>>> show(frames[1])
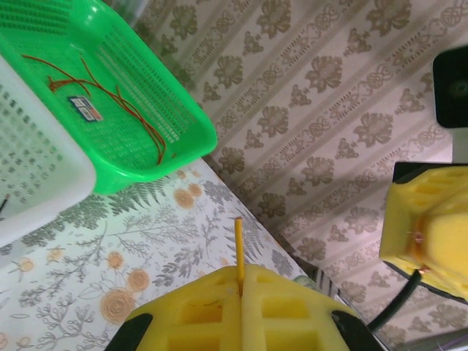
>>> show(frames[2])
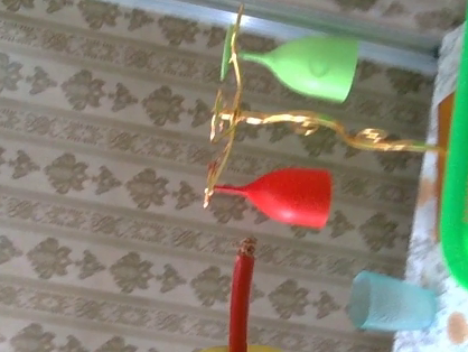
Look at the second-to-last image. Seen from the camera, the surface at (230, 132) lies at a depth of 64 cm.
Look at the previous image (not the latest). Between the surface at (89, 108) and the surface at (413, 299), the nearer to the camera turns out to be the surface at (89, 108).
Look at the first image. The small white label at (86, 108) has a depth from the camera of 47 cm.
